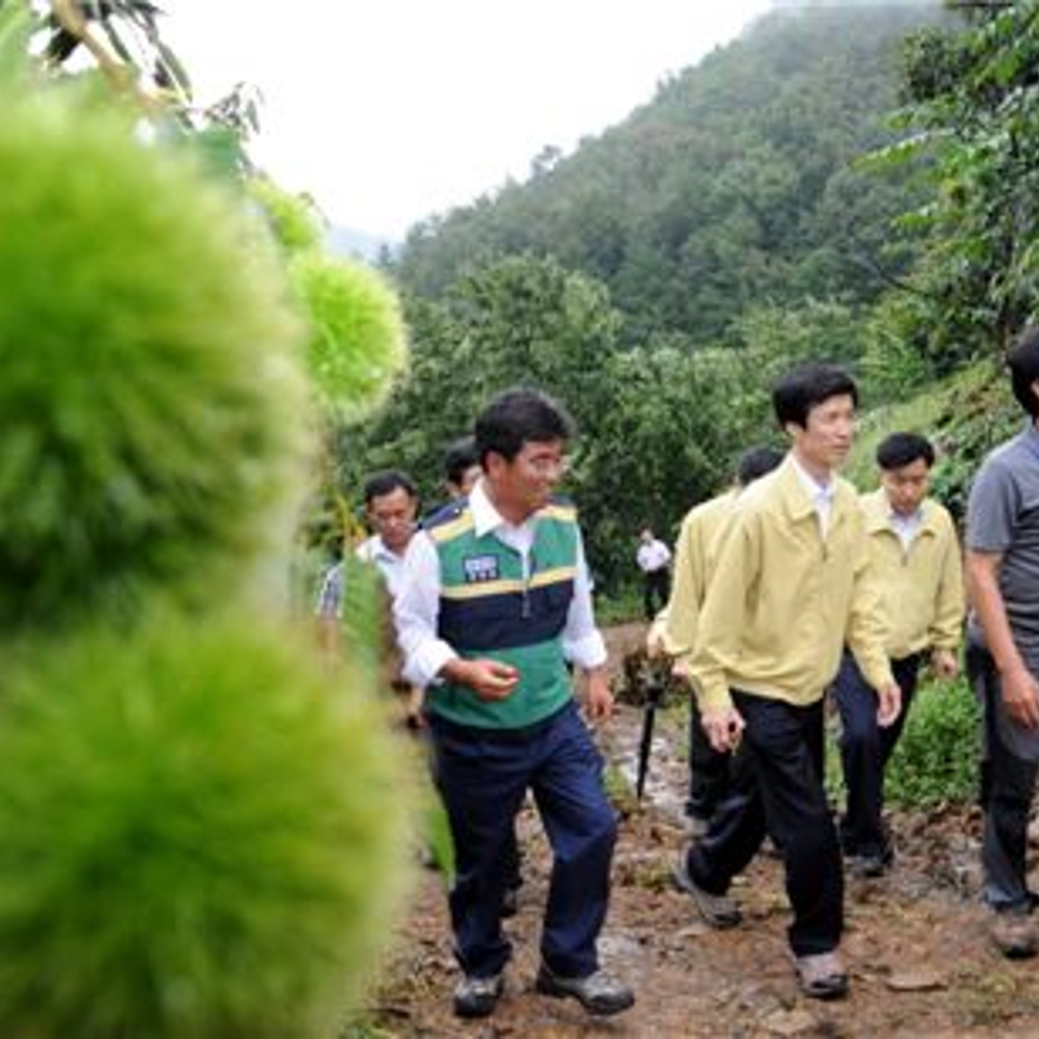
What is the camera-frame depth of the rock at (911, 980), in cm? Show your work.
Edge pixels: (885, 980), (945, 980)
Real size parallel to the image plane ≈ 21.8 cm
Apparent size = 945 − 885 = 60 px
Focal length ≈ 1440 px
Distance from the camera = focal length × real size ÷ apparent size = 1440 × 21.8 ÷ 60 = 523.2 cm
